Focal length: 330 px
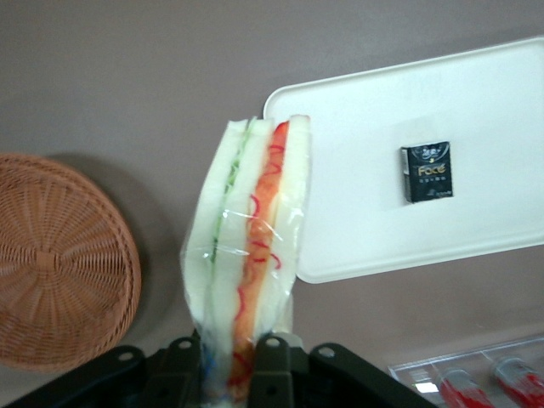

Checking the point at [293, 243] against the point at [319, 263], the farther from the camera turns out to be the point at [319, 263].
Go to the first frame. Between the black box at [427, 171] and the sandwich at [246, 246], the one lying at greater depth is the black box.
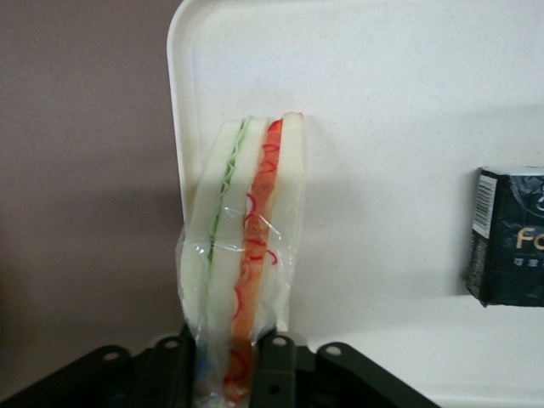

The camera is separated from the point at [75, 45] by 0.196 metres.
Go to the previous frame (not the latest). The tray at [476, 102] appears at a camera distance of 0.419 metres.
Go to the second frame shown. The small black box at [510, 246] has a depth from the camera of 0.167 metres.
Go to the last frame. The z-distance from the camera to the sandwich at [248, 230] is 0.135 metres.
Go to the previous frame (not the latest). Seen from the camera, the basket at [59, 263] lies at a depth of 0.453 metres.
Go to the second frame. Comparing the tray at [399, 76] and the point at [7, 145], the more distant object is the point at [7, 145].
